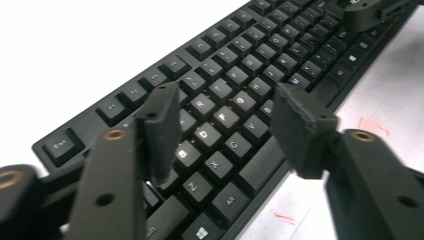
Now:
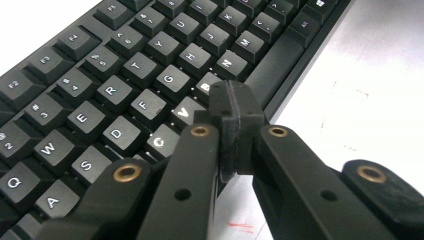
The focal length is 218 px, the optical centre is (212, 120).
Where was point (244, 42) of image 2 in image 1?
[295, 81]
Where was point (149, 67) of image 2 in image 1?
[227, 90]
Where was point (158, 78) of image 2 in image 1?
[233, 99]
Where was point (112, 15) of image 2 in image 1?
[200, 50]
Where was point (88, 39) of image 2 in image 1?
[183, 66]
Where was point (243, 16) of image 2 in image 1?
[294, 62]
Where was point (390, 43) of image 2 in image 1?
[407, 94]
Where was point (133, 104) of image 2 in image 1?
[214, 115]
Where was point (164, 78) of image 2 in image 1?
[237, 100]
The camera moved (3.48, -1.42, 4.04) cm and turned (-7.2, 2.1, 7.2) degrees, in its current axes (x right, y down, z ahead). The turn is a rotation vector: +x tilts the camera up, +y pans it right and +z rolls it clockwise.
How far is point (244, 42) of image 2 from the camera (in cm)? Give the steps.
Same point in image 1: (295, 81)
Lens distortion: small
With the camera's turn undone = (295, 81) rotated by (7.2, -2.1, -7.2) degrees = (281, 43)
Disparity in x = 281 − 244 = 37 px
Pixels from centre = 281 − 212 = 69 px
Depth = (focal length × move right − pixels from centre × move ahead) / disparity = (218 × 3.48 − 69 × 4.04) / 37 = (758.64 − 278.76) / 37 = 479.88 / 37 = 13.0 cm
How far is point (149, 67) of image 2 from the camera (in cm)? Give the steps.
Same point in image 1: (227, 90)
Lens distortion: small
With the camera's turn undone = (227, 90) rotated by (7.2, -2.1, -7.2) degrees = (214, 60)
Disparity in x = 214 − 149 = 65 px
Pixels from centre = 214 − 212 = 2 px
Depth = (focal length × move right − pixels from centre × move ahead) / disparity = (218 × 3.48 − 2 × 4.04) / 65 = (758.64 − 8.08) / 65 = 750.56 / 65 = 11.5 cm
